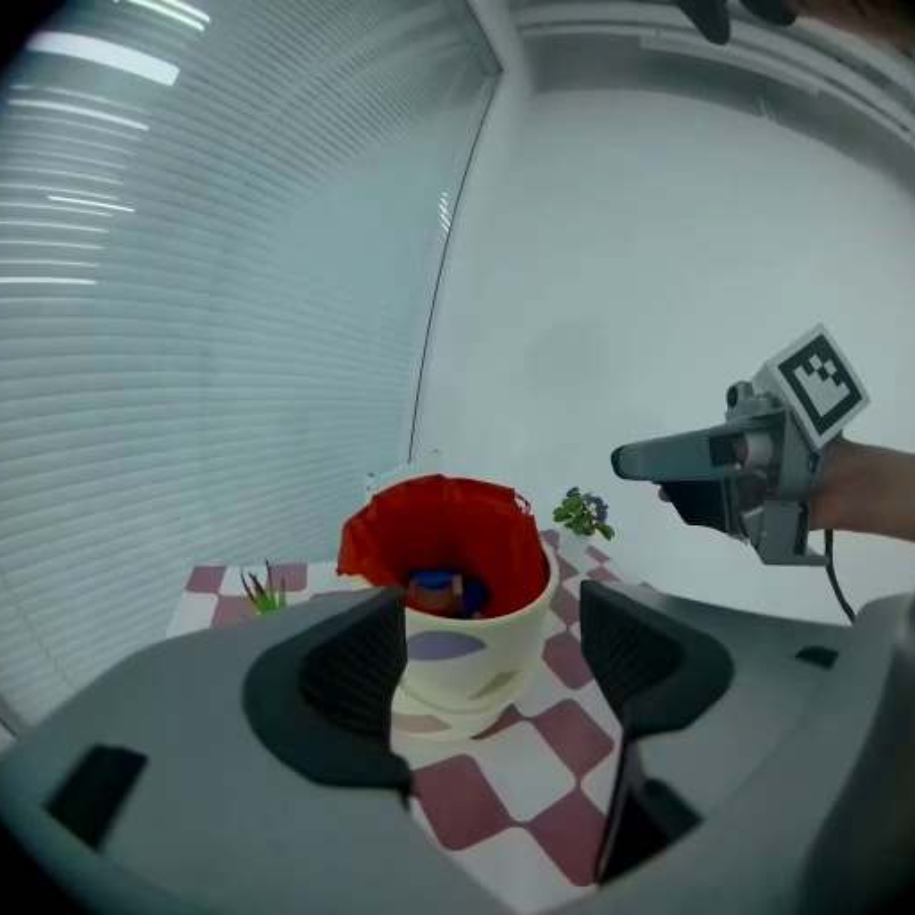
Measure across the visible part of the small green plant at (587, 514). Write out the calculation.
Actual span ≈ 12.1 cm
Edges: (562, 502), (612, 527)
Apparent span = √((612 − 562)² + (527 − 502)²) = 56 px
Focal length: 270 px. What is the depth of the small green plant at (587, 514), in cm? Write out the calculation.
Distance from the camera = focal length × actual span / apparent span = 270 × 12.1 / 56 = 58.3 cm
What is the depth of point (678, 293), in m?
0.659
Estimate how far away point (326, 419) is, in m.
0.519
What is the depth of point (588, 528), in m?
0.532
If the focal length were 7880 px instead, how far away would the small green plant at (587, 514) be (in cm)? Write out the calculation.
Distance from the camera = focal length × actual span / apparent span = 7880 × 12.1 / 56 = 1702.6 cm
